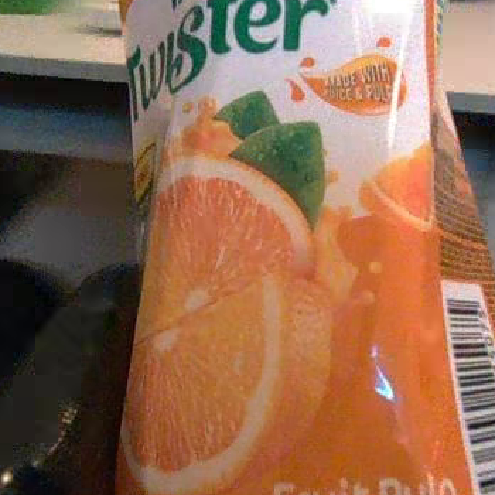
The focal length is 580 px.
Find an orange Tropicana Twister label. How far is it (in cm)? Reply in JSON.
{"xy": [325, 423], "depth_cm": 5.7}
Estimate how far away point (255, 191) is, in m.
0.07
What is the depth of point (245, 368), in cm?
6.0
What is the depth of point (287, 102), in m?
0.07
